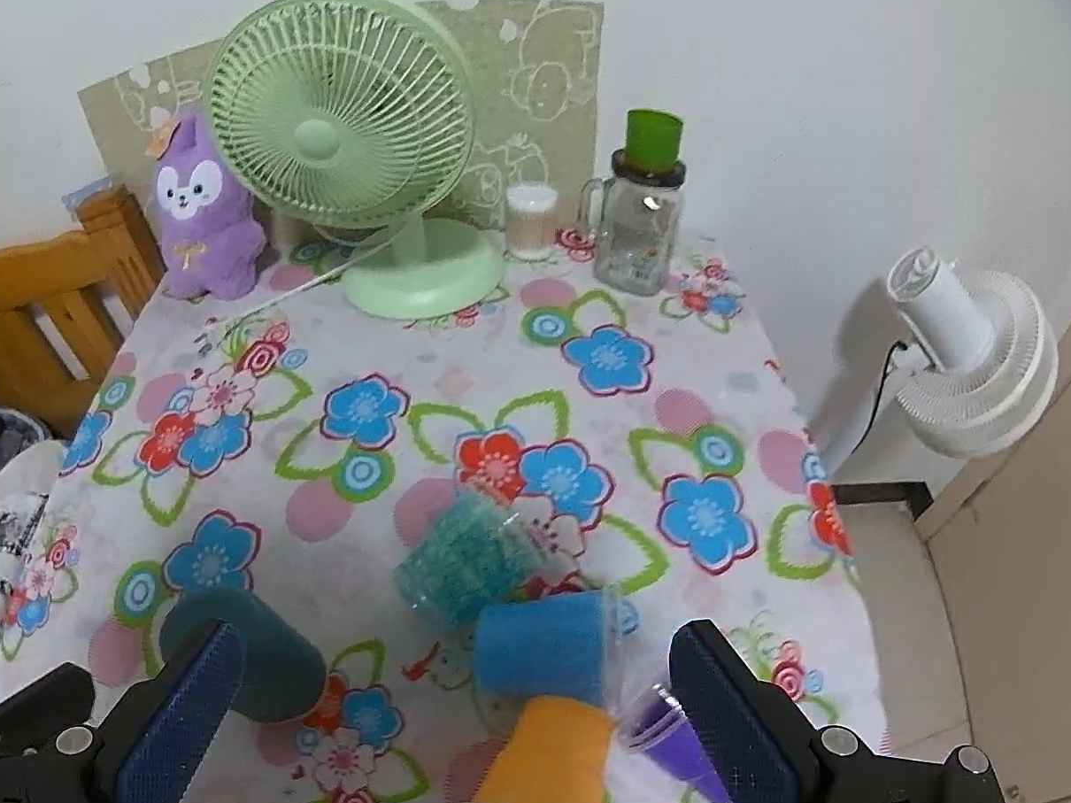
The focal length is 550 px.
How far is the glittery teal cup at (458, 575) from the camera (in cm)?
32.1
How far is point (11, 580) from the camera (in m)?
0.49
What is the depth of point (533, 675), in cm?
27.7
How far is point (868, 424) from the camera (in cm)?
63.6
